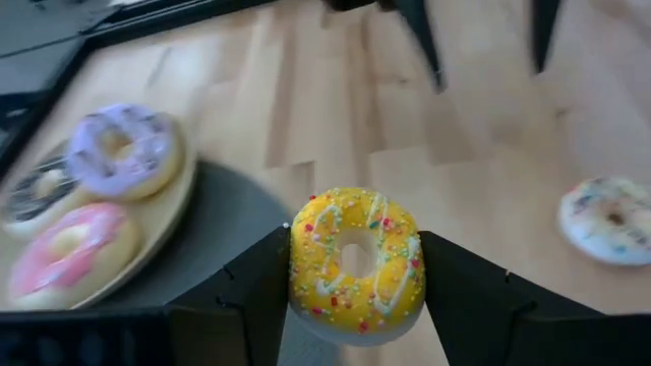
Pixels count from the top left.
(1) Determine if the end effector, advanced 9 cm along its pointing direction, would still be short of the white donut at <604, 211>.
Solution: no
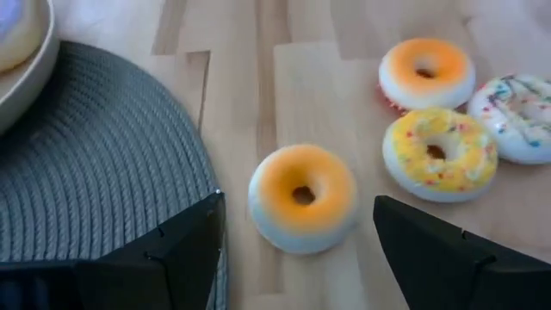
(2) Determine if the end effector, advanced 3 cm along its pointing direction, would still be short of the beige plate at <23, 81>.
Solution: yes
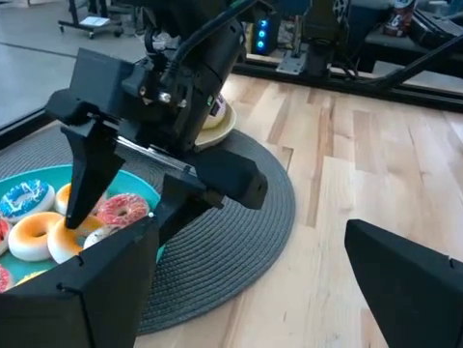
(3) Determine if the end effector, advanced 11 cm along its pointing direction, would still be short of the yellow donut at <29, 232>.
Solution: yes
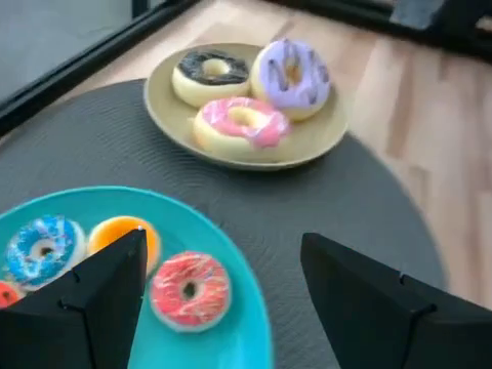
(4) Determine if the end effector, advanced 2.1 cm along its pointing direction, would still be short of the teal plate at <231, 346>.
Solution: yes
